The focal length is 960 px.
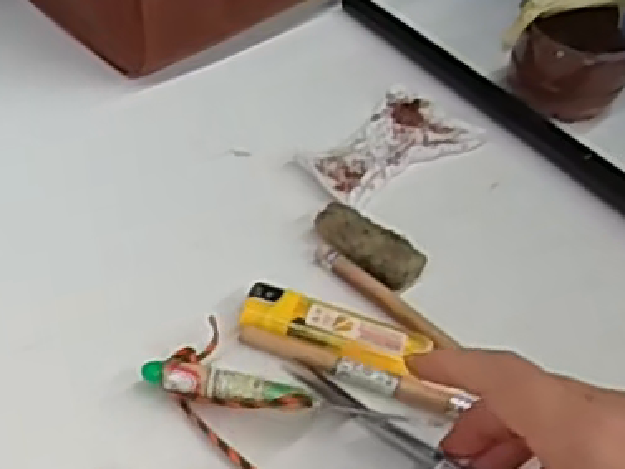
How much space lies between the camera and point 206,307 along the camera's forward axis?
0.399 metres

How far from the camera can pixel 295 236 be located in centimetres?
43.6

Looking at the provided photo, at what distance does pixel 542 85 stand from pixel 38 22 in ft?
0.892

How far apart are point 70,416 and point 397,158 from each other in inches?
8.36

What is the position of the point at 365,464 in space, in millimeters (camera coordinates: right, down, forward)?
(20, 88, 363)

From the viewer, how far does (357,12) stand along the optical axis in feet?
1.845

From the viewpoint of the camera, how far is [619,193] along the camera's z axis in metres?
0.478

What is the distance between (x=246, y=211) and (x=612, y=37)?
23.3cm

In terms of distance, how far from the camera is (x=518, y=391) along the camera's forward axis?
300 millimetres

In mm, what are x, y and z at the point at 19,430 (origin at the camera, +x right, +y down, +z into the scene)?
(-110, 73, 349)

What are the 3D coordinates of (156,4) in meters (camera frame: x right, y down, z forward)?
(-0.078, -0.113, 0.478)

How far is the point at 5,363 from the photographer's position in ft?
1.204

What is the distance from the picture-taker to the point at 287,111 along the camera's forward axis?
498 mm

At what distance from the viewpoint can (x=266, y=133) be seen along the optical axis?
1.581ft

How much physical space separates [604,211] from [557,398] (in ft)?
0.663

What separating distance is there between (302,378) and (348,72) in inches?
8.28

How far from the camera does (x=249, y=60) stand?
521 mm
